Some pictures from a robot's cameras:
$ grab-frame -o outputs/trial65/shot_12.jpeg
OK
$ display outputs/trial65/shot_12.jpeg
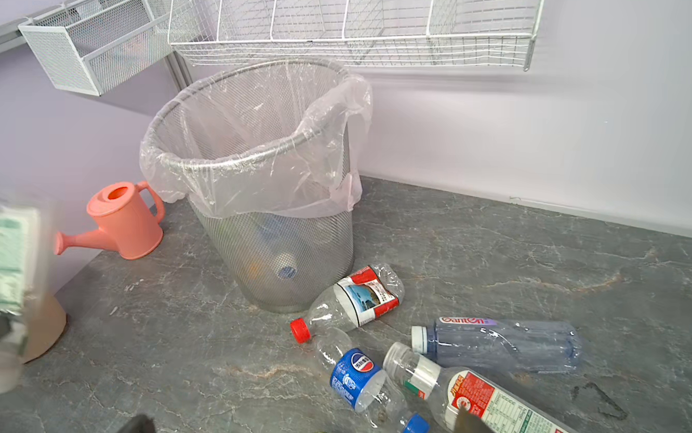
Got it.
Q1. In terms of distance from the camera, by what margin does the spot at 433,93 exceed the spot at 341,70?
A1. 18.3 cm

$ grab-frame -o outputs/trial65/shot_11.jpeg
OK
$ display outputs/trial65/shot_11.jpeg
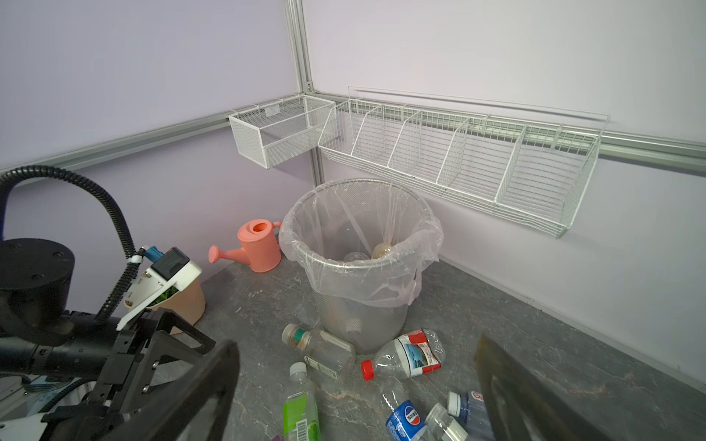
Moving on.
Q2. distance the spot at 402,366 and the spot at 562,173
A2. 47.0 cm

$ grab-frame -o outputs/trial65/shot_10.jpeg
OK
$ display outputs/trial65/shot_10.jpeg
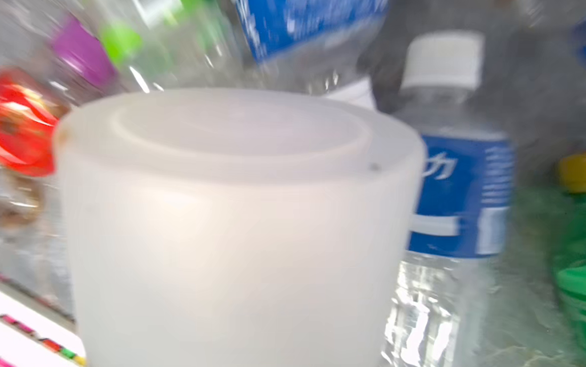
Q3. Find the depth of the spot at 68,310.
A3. 20.1 cm

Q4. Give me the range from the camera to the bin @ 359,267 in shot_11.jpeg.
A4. 36.8 cm

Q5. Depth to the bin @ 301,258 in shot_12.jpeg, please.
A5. 46.8 cm

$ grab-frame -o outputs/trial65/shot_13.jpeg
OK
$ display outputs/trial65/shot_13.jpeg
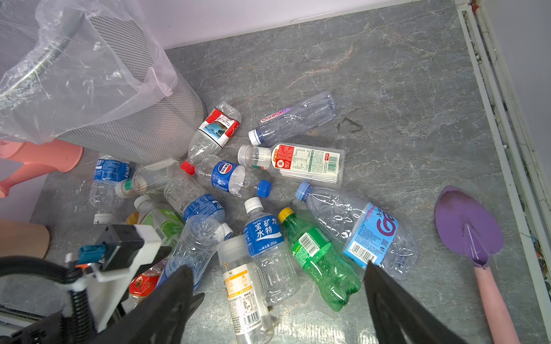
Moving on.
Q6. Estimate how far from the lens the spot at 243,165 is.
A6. 39.6 cm

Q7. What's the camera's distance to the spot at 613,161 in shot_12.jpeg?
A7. 59.3 cm

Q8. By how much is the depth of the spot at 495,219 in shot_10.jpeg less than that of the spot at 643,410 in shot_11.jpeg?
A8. 29.1 cm

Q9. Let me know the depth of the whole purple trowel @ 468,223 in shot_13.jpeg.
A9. 28.8 cm

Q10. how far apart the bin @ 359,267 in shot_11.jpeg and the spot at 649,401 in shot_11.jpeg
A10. 59.5 cm

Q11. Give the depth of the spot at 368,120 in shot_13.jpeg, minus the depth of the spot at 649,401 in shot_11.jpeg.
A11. -6.1 cm

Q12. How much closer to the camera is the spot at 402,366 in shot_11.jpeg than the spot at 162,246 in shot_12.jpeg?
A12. 20.6 cm

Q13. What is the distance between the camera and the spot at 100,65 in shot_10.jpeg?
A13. 14.8 cm

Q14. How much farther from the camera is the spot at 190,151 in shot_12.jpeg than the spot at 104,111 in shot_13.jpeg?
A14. 23.0 cm

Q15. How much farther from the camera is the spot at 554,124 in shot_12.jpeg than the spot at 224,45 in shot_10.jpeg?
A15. 45.2 cm

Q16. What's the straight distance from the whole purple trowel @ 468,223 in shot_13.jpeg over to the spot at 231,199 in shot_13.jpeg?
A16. 40.8 cm

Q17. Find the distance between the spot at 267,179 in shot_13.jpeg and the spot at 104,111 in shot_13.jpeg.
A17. 28.1 cm

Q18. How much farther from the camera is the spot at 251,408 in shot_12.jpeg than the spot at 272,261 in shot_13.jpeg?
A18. 13.4 cm

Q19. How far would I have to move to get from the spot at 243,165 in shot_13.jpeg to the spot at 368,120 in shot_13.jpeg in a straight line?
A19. 26.9 cm

